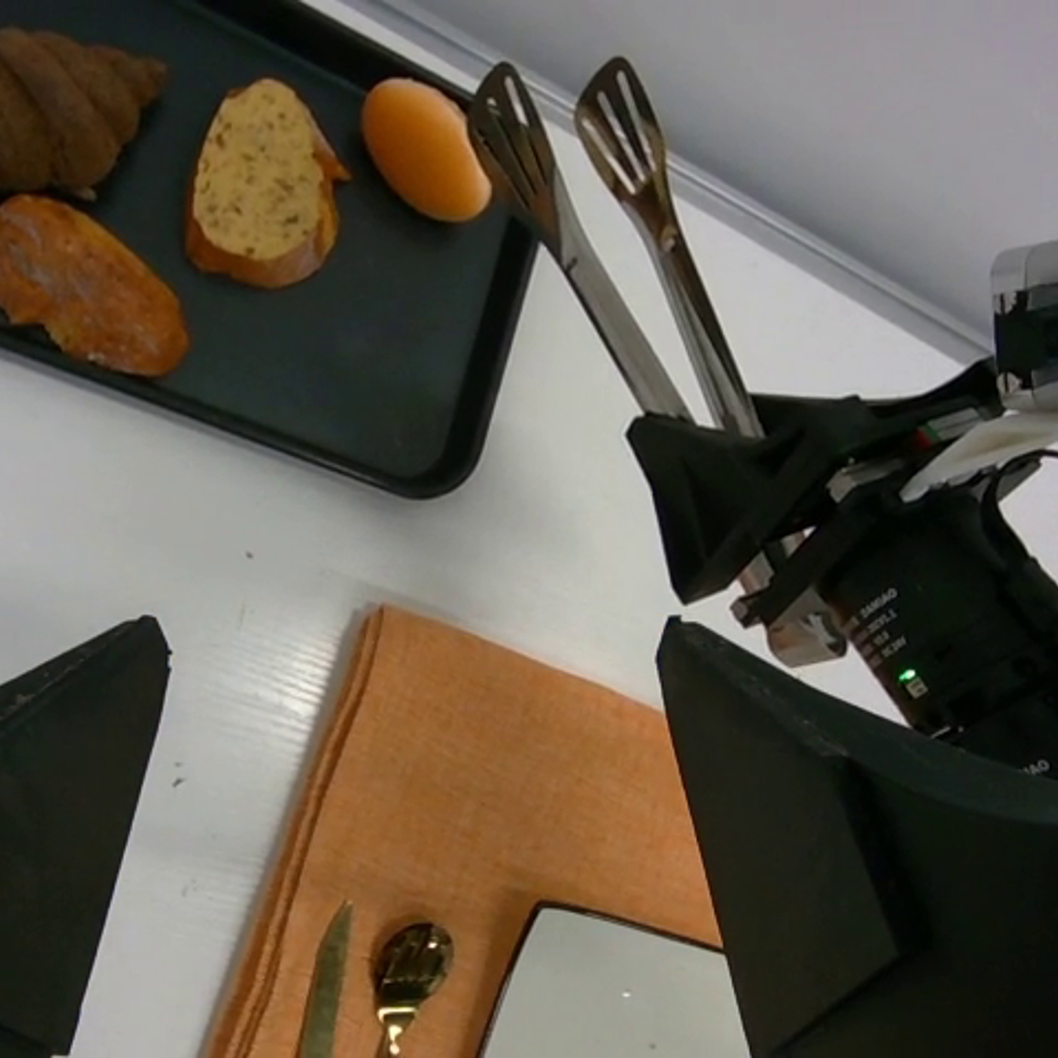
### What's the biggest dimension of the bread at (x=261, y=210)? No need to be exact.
roughly 11 centimeters

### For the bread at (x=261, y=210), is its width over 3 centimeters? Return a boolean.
true

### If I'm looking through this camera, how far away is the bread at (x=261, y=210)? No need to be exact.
roughly 44 centimeters

